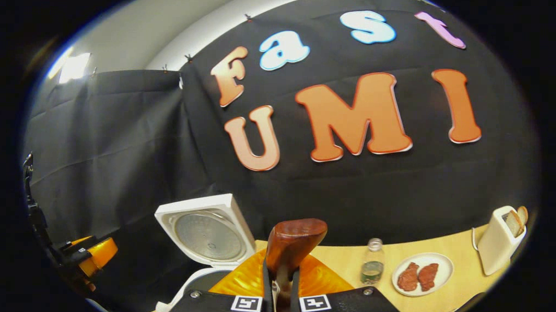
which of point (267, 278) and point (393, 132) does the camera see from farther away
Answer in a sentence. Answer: Ranking point (267, 278) and point (393, 132) by depth, the farther comes out as point (393, 132).
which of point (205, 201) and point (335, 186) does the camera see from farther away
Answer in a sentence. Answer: Ranking point (205, 201) and point (335, 186) by depth, the farther comes out as point (335, 186).
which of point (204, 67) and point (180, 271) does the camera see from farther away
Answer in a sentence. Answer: Ranking point (204, 67) and point (180, 271) by depth, the farther comes out as point (204, 67).
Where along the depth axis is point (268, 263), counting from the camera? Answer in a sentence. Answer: Seen from the camera, point (268, 263) lies at a depth of 9.2 centimeters.
